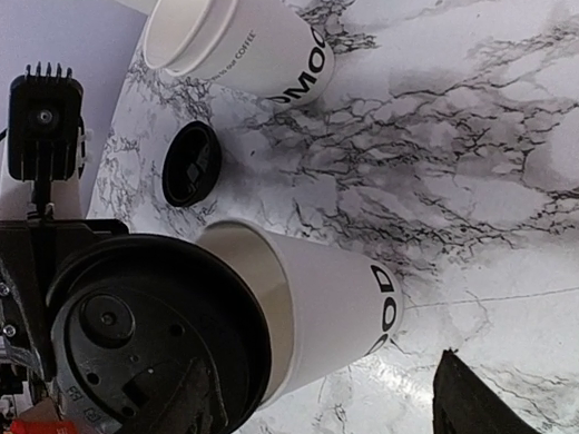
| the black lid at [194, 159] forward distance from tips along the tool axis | 31.1cm |
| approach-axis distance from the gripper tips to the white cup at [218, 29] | 16.2cm |
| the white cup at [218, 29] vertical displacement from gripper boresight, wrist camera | up by 7.9cm |
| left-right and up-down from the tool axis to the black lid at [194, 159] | left by 13.1cm / down by 6.3cm |
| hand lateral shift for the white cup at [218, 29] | left by 5.7cm |
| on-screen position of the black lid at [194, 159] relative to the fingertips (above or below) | above |
